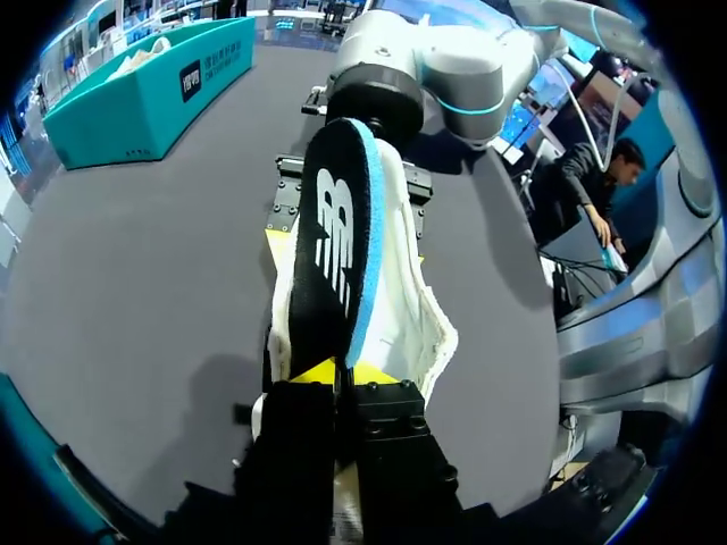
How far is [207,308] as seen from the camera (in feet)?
0.578

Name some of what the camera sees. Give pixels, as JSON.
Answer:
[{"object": "insole", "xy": [335, 228]}]

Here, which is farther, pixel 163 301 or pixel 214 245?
pixel 214 245

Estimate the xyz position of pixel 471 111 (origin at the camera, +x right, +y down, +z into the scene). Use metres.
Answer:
(0.148, -0.203, 0.229)

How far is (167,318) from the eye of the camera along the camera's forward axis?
0.527ft

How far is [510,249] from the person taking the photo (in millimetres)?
311

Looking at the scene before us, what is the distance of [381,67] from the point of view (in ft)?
0.385

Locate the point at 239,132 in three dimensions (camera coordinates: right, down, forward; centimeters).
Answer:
(-16.3, -19.6, 26.8)

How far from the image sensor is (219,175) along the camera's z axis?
0.232 metres

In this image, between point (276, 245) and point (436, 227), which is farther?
point (436, 227)

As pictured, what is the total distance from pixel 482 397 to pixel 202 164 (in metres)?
0.421

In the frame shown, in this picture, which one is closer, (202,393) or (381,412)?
(381,412)

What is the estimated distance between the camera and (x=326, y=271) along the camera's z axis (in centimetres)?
10.9

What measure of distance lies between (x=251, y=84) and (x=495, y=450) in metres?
0.693

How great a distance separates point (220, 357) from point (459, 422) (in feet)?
0.750

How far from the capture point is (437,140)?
1.260 ft

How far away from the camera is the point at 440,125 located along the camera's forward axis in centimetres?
42.0

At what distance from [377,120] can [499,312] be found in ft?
0.827
